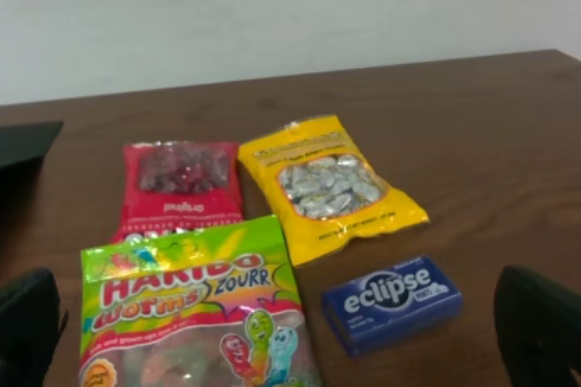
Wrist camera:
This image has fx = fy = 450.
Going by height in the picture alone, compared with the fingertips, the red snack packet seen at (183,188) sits higher.
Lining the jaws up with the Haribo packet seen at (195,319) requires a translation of 1.8 inches to the left and 5.4 inches down.
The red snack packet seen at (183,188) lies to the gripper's left.
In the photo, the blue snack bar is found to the right of the gripper.
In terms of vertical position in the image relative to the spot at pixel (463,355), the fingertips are further up.
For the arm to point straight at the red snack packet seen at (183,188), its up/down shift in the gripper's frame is 4.7 inches down.
